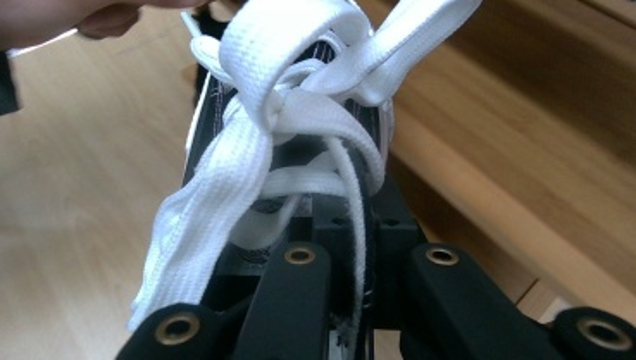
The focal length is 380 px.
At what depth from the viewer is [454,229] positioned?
38.0 cm

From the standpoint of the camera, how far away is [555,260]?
6.65 inches

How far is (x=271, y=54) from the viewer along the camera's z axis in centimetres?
7.2

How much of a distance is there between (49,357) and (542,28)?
46.1cm

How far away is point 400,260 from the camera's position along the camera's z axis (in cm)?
8.1

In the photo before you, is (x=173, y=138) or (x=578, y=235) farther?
(x=173, y=138)

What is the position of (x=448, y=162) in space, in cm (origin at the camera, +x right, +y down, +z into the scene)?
(6.8, -0.9, 19.5)

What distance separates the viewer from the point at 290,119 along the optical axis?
0.083 metres

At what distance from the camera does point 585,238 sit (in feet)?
0.589

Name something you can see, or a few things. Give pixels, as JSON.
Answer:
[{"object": "knotted white laces", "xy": [292, 104]}]

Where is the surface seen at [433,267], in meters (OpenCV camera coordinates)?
(0.021, 0.016, 0.070)

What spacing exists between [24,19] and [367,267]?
0.240 metres

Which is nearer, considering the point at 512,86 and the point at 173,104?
the point at 512,86

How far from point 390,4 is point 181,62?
0.321 m

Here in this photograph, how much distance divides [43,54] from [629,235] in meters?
0.630

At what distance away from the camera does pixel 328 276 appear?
68mm

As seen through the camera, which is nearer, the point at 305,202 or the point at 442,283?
the point at 442,283

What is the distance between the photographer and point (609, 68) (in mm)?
243
